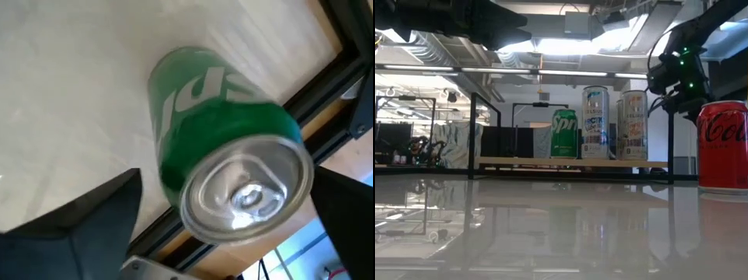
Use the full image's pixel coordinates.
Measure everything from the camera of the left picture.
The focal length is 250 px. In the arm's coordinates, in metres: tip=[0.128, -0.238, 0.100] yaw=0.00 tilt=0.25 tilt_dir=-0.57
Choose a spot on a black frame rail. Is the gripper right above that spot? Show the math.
Black frame rail: at (344, 46)
Where the gripper would land: (226, 180)
Error right in the image ~ 0.133 m
Error up in the image ~ 0.037 m
Image right, in the arm's axes = (cos(yaw), sin(yaw)) = (cos(0.00), sin(0.00)) = (1.000, 0.000)
Image up, in the arm's axes = (-sin(yaw), cos(yaw)) = (0.000, 1.000)
Move = error right * image right + error up * image up = 0.133 * (1.000, 0.000) + 0.037 * (0.000, 1.000) = (0.133, 0.037) m
Target = tip + move = (0.128, -0.238) + (0.133, 0.037) = (0.261, -0.201) m
Distance to move = sqrt(0.133**2 + 0.037**2) = 0.138 m
Lined up (within 0.02 m)? 0.138 >= 0.02, so no
